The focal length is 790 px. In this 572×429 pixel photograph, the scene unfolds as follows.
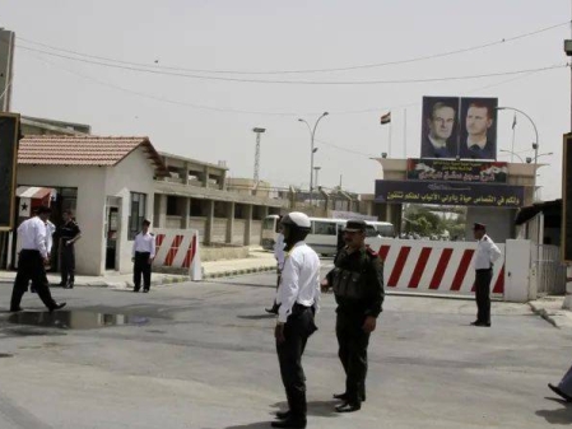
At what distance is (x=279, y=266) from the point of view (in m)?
13.9

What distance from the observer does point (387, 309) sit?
17437 mm

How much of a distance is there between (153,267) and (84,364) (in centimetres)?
1783

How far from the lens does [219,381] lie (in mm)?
8208

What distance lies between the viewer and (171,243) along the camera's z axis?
2639 centimetres

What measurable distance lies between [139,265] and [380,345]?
8.90 m

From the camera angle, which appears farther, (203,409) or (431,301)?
(431,301)

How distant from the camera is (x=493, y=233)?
214ft

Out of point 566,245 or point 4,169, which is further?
point 4,169

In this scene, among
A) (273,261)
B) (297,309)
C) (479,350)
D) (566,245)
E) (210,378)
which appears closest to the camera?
(297,309)

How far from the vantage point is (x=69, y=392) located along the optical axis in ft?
23.9

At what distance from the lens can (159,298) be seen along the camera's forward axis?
1754cm

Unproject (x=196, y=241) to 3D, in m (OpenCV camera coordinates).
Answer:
(-2.82, 0.85, 24.97)

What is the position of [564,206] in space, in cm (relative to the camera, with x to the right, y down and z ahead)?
(655, -18, 1848)

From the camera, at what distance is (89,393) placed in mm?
7263

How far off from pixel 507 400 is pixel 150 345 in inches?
185

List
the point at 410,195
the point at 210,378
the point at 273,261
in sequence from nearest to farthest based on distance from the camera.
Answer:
the point at 210,378 → the point at 273,261 → the point at 410,195

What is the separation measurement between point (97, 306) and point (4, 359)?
6.22m

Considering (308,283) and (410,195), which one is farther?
(410,195)

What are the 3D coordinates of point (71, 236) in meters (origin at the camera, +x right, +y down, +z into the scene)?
(-5.25, 0.53, 19.40)

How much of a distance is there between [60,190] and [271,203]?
40.0 metres

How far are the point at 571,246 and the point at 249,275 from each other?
1334 centimetres

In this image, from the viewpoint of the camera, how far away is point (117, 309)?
1456 cm
